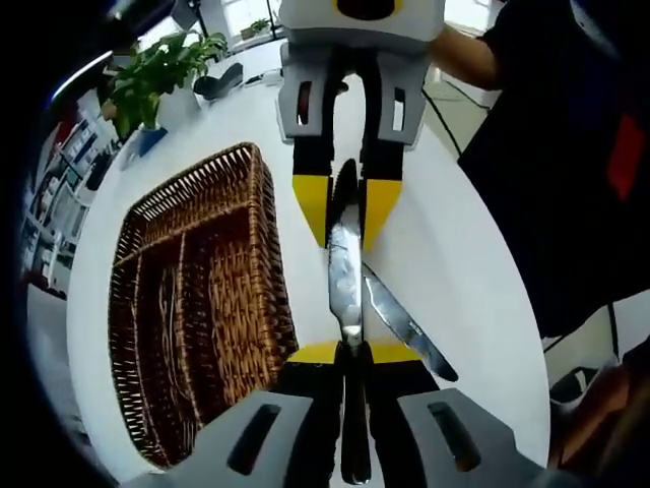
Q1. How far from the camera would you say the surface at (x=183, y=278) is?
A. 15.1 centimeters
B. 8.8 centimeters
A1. A

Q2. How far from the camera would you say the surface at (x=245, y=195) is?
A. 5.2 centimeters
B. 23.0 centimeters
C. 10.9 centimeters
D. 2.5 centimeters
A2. B

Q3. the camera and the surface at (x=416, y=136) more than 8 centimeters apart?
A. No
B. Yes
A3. B

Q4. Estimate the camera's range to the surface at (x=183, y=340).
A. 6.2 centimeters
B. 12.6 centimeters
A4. B

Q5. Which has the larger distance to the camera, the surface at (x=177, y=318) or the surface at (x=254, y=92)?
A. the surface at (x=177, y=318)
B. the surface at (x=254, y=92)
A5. B

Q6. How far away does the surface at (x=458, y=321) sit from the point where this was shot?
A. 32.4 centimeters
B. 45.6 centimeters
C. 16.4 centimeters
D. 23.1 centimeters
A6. C

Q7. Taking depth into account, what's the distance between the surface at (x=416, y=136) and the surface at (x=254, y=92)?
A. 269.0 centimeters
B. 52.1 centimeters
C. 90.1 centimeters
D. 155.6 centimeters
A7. B

